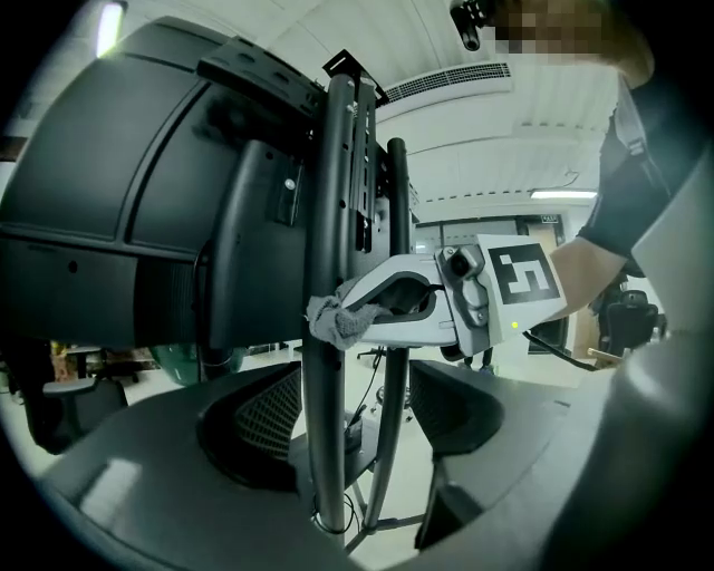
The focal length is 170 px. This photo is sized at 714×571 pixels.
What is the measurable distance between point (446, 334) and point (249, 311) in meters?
0.229

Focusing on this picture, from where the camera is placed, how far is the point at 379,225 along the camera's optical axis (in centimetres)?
45.7

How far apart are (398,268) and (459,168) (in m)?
2.943

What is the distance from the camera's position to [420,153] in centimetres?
160.5

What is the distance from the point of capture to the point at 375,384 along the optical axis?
1.827m

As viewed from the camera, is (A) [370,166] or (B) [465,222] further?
(B) [465,222]

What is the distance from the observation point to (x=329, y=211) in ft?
0.586

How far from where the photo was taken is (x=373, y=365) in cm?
233.8

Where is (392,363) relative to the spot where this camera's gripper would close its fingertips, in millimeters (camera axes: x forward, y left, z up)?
(226, -69, -120)

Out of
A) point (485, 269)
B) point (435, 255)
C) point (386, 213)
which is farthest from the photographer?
point (386, 213)

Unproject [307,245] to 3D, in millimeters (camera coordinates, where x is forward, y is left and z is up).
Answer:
(181, 54, 40)

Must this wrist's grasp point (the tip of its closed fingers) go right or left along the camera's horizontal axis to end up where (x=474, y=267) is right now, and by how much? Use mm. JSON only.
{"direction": "right", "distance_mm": 91}

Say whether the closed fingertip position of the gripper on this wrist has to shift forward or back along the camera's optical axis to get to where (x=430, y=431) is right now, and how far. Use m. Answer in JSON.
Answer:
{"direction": "back", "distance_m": 0.049}

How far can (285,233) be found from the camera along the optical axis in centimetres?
23.9

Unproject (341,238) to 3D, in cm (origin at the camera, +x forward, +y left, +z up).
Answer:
(18.4, 1.6, 4.9)

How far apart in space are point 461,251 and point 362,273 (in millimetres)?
263

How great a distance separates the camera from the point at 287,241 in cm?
24.2

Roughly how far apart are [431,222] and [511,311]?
4062mm

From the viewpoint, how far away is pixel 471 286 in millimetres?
131

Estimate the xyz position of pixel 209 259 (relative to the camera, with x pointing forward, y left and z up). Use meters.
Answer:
(0.176, 0.189, 0.029)

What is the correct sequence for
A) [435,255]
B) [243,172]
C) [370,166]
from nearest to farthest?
[435,255] < [243,172] < [370,166]

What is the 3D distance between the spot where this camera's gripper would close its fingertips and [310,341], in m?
0.083

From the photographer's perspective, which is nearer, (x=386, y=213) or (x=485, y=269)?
(x=485, y=269)

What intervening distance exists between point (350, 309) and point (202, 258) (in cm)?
20.5

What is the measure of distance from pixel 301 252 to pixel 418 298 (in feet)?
0.620

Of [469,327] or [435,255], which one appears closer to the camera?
[469,327]

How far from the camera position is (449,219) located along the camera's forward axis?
3236 mm
